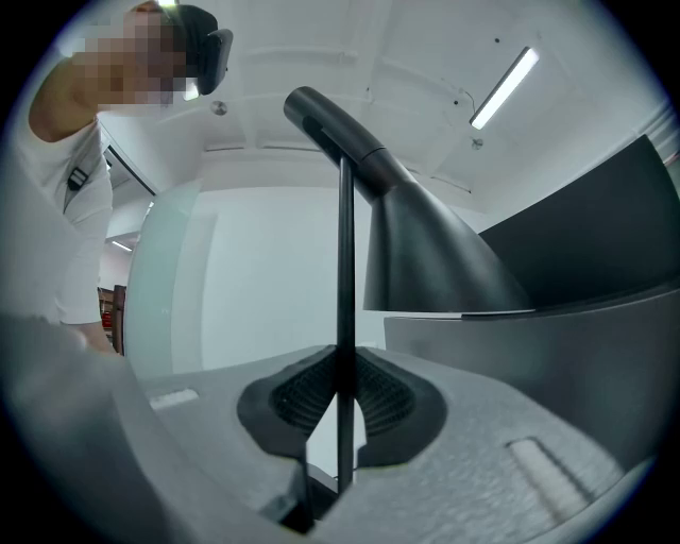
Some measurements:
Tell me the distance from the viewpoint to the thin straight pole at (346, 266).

0.11 m

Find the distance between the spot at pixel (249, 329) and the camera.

1.33 m

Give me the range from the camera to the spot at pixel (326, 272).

1.58 m

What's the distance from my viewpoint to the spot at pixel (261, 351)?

1.30 m

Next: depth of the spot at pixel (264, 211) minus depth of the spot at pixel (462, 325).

1.39 m

